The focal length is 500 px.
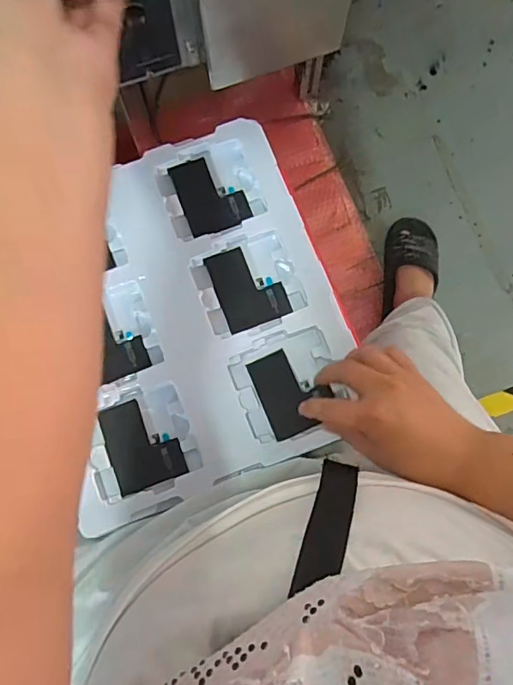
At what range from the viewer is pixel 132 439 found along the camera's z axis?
44.4cm

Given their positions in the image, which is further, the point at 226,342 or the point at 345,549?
the point at 226,342

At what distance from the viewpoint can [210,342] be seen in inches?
17.93

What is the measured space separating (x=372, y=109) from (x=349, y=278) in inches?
15.92

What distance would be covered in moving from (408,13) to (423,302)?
782 mm

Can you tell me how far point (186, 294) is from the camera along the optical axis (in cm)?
46.2

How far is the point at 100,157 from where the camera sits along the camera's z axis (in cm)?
21.1

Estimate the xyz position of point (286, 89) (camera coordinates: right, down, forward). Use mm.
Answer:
(62, -531, 1053)

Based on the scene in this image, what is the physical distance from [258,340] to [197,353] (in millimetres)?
57

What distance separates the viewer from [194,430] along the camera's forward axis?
1.441 feet

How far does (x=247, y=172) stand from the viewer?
1.599 ft

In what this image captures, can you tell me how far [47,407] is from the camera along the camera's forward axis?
18.0cm

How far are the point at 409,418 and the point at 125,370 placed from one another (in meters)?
0.249

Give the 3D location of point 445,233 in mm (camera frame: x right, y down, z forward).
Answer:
(405, -234, 1073)

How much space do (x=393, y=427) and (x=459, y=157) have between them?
0.931 metres

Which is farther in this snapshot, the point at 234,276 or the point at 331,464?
the point at 234,276

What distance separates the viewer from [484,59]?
111.9 cm

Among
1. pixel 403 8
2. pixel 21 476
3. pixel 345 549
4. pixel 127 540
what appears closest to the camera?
pixel 21 476

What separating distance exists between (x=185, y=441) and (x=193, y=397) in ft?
0.130

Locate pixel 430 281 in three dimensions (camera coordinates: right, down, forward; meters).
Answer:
(0.333, -0.118, 0.961)

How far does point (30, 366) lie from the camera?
0.581 ft

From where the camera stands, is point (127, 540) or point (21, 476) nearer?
point (21, 476)

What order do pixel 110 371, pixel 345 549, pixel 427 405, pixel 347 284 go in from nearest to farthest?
1. pixel 345 549
2. pixel 427 405
3. pixel 110 371
4. pixel 347 284
